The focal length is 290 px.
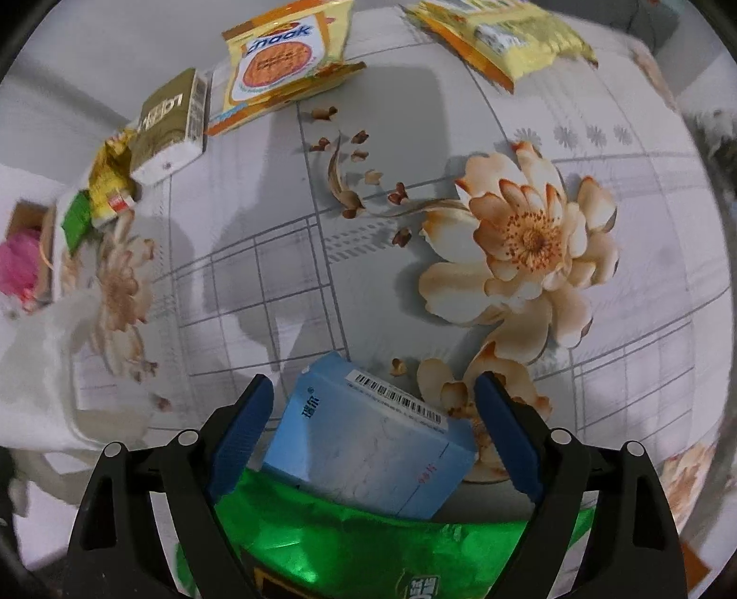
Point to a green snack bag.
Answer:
[367, 549]

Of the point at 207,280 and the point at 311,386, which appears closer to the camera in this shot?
the point at 311,386

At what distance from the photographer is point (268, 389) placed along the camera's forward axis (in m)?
0.10

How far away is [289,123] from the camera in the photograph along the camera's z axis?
0.12 metres

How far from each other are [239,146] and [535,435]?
16.8cm

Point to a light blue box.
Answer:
(372, 450)

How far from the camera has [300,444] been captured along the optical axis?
0.09 meters

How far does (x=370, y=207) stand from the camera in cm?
10.7

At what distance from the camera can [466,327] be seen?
100mm

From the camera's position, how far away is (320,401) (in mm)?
89

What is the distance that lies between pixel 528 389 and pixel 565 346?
0.02 meters

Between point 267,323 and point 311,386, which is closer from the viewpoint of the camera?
point 311,386

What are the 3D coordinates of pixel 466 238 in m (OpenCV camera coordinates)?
(0.036, -0.022, 0.101)

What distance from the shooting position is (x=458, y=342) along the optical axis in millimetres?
100

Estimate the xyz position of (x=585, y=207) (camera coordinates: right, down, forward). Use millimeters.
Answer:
(90, -39, 92)

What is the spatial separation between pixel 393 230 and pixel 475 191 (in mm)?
36

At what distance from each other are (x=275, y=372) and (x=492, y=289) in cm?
9.0

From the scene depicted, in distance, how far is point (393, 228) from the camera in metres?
0.10

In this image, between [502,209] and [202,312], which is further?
[202,312]
